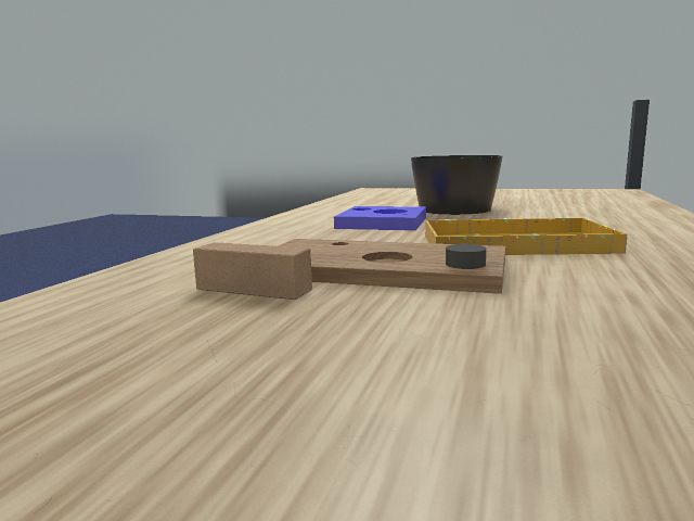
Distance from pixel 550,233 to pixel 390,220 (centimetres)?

17.6 centimetres

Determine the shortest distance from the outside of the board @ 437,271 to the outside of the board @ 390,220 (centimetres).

12.9 centimetres

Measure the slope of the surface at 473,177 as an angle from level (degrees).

81 deg

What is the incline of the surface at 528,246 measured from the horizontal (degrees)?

90 deg

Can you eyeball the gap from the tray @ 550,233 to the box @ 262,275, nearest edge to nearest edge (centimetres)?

14.7 centimetres

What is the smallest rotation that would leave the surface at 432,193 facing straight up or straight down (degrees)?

79 deg

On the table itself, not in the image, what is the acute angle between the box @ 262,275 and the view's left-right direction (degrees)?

23 deg

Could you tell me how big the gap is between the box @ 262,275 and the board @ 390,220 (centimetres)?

24.8 centimetres

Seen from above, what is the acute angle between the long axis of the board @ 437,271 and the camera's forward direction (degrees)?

72 deg

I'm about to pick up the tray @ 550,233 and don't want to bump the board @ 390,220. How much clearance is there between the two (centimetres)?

3.8 centimetres

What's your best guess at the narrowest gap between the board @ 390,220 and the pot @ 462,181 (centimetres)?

3.8 centimetres

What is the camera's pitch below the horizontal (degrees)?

13 deg

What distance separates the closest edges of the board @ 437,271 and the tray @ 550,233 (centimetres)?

0.4 centimetres

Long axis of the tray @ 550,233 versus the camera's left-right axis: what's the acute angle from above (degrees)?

3 deg

